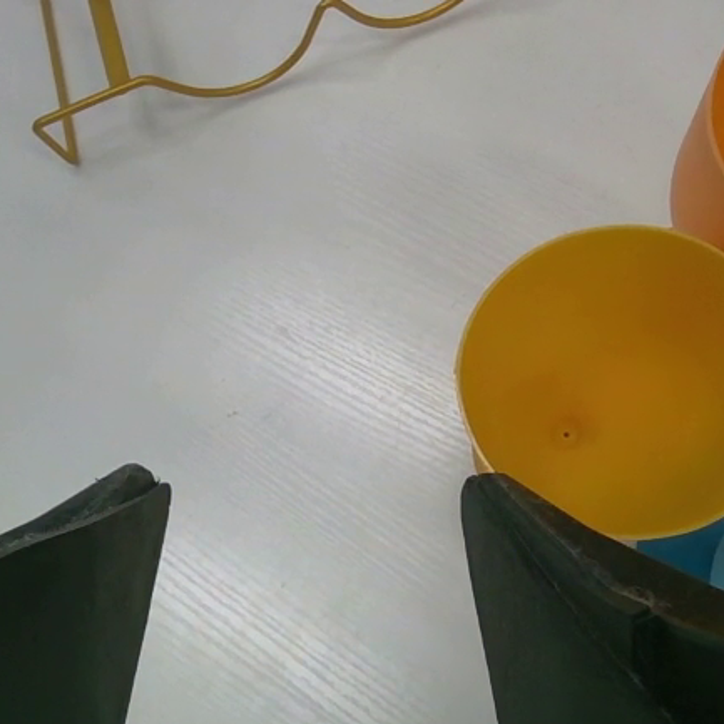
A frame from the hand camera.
How far is it, along the gripper's heading, from the fingertips to the yellow bowl at pixel (632, 385)? A rough figure will do. -> approximately 7 cm
How far to the side of the end effector does the yellow bowl at pixel (632, 385) lie? A rough figure will do. -> right: 10 cm
